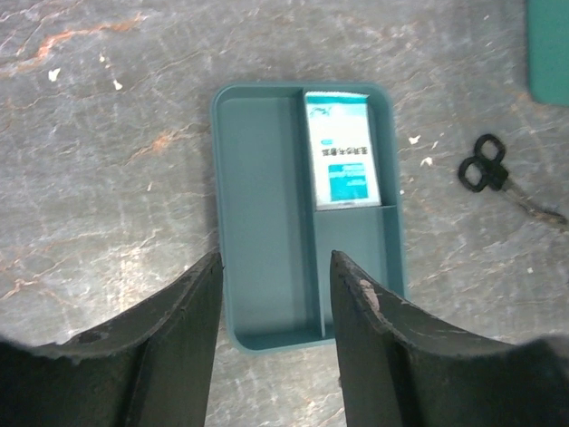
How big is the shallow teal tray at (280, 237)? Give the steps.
Real span ≈ 21.7 cm
Opposite edges: (300, 82), (318, 343)
Span in pixels = √((318 − 300)² + (343 − 82)²) = 262 px
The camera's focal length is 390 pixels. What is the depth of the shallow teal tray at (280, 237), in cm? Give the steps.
Distance = focal length × real span / span in pixels = 390 × 21.7 / 262 = 32.3 cm
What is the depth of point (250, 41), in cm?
34.1
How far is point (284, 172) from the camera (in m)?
0.344
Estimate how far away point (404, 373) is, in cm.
6.0
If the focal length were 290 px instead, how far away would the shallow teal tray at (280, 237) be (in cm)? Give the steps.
Distance = focal length × real span / span in pixels = 290 × 21.7 / 262 = 24.0 cm
